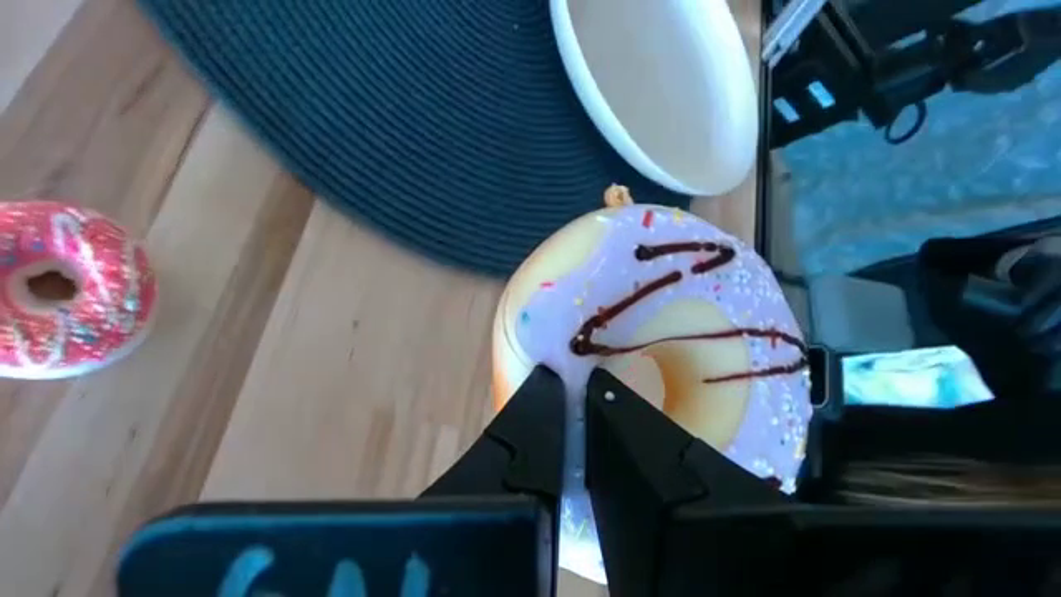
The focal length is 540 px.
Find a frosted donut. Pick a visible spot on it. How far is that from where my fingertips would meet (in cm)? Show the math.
Where the fingertips would meet: at (584, 398), depth ≈ 11.0 cm
Frosted donut: at (75, 271), depth ≈ 14.9 cm
Ahead = object depth − fingertip depth = 14.9 − 11.0 = 3.9 cm
Right of the fingertips ≈ -13.9 cm
Down from the fingertips ≈ -2.8 cm
Total distance = √(ahead² + right² + down²) = √(3.9² + (-13.9)² + (-2.8)²) = 14.7 cm
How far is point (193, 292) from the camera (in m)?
0.179
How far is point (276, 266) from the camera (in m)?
0.198
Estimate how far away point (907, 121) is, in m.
0.679
